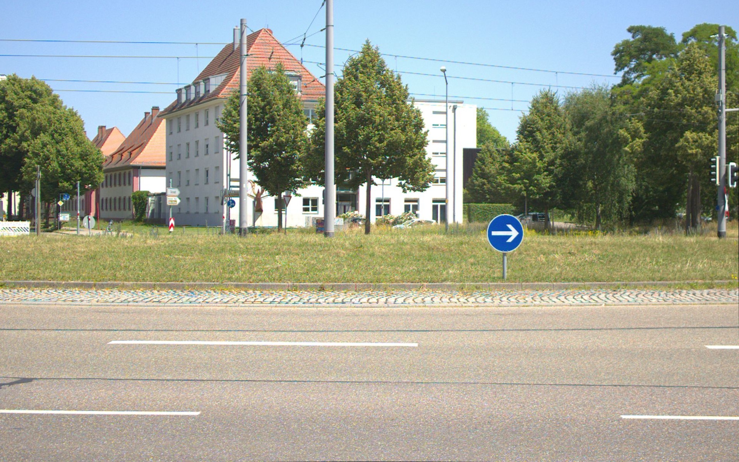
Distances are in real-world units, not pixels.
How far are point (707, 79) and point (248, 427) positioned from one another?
70.1m

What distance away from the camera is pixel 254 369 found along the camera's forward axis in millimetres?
11533

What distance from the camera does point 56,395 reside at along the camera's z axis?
10050 mm

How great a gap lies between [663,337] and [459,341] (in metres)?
2.29

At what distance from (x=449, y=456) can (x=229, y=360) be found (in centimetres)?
467

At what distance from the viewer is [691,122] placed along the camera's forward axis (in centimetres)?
7861

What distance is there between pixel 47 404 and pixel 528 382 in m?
3.89

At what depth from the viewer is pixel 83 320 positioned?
51.6ft

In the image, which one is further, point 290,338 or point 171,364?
point 290,338

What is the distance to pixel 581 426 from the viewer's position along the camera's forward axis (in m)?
8.79

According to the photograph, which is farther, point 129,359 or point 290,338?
point 290,338

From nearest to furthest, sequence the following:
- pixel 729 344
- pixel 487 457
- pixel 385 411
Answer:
pixel 487 457 < pixel 385 411 < pixel 729 344

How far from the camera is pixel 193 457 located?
7.87 meters

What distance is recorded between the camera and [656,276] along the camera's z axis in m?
20.8

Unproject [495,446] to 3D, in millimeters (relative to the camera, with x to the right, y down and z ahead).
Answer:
(793, 1343, 8108)

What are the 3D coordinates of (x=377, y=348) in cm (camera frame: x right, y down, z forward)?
(11, 120, 1304)

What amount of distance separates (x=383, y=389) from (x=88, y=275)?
1090 cm

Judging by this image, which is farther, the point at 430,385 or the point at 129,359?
the point at 129,359

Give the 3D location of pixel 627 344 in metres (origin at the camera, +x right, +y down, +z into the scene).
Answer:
(2.67, 1.20, 13.51)

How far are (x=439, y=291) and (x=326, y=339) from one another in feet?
18.3

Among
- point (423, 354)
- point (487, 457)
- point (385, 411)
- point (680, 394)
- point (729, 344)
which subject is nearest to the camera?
point (487, 457)

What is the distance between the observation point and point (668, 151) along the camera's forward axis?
258 ft

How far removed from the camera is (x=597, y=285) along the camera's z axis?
20.2 m
